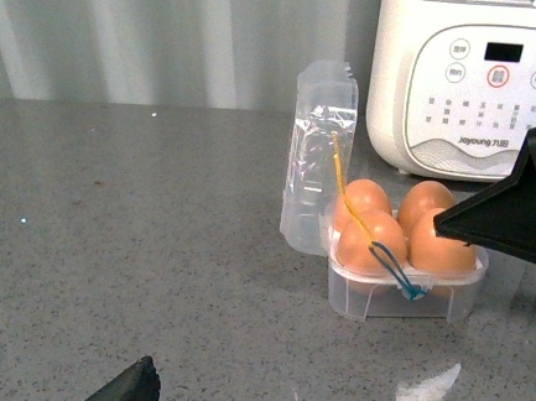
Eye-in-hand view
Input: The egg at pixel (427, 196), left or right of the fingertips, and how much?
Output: Centering the tool tip on the egg at pixel (427, 196) calls for a sideways translation of 0.069 meters to the right.
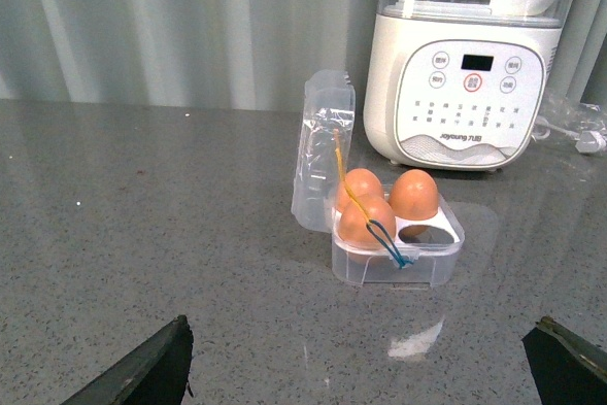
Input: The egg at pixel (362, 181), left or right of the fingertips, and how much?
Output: Centering the tool tip on the egg at pixel (362, 181) calls for a sideways translation of 0.023 meters to the right.
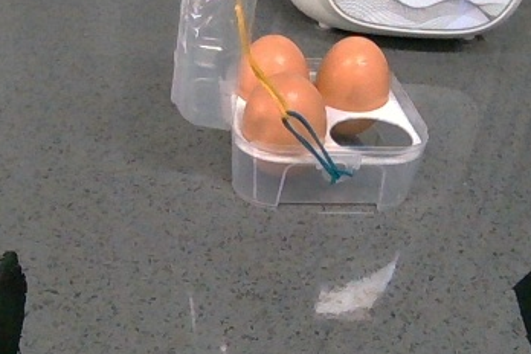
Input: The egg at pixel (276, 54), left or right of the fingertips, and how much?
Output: Centering the tool tip on the egg at pixel (276, 54) calls for a sideways translation of 0.024 meters to the right.
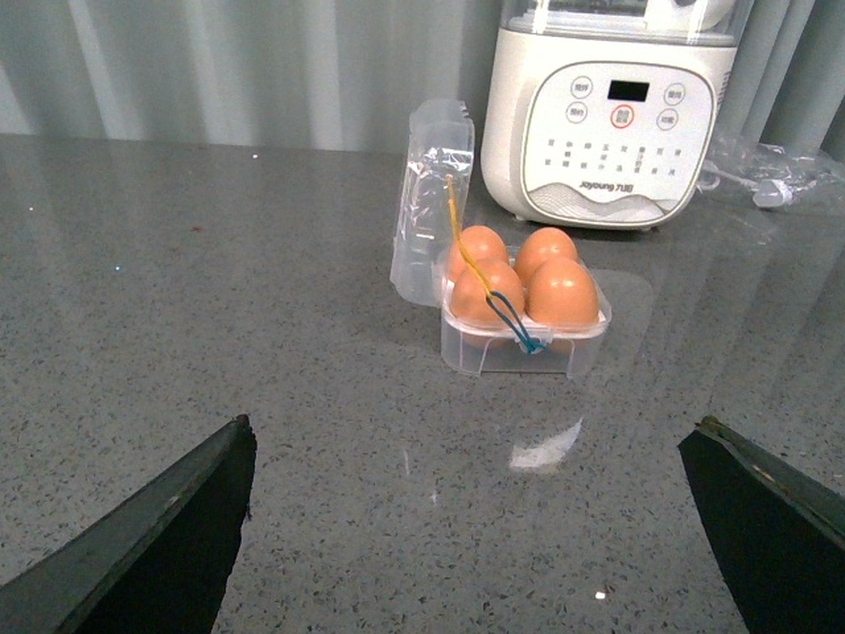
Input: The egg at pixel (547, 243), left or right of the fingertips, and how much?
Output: Centering the tool tip on the egg at pixel (547, 243) calls for a sideways translation of 0.073 meters to the right.
